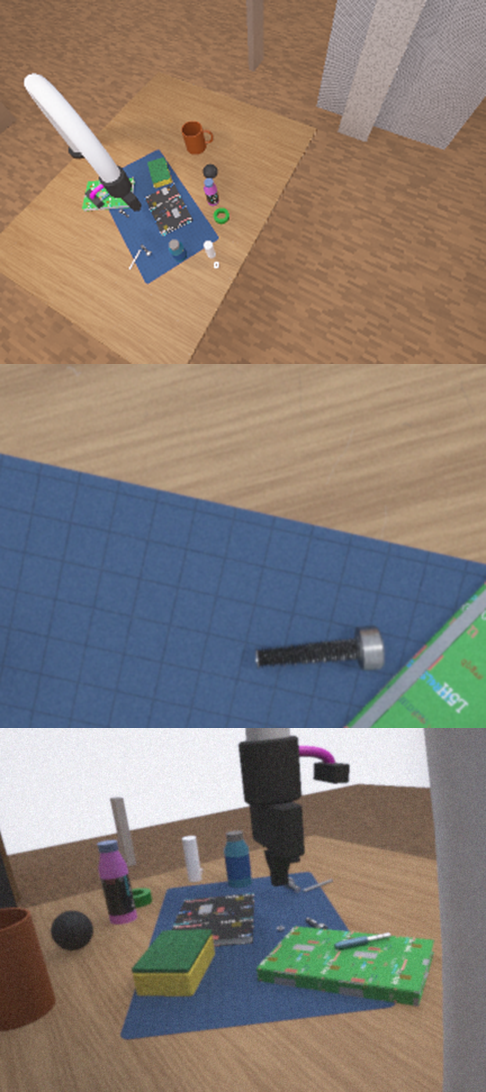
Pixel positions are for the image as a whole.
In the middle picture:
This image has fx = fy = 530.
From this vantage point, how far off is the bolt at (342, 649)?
The bolt at (342, 649) lies at roughly 178 mm from the camera.
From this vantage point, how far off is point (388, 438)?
Point (388, 438) lies at roughly 187 mm from the camera.
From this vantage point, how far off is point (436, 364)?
Point (436, 364) lies at roughly 187 mm from the camera.
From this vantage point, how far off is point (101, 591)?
Point (101, 591) lies at roughly 189 mm from the camera.
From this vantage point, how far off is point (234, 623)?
Point (234, 623) lies at roughly 189 mm from the camera.
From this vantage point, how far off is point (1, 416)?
Point (1, 416) lies at roughly 188 mm from the camera.
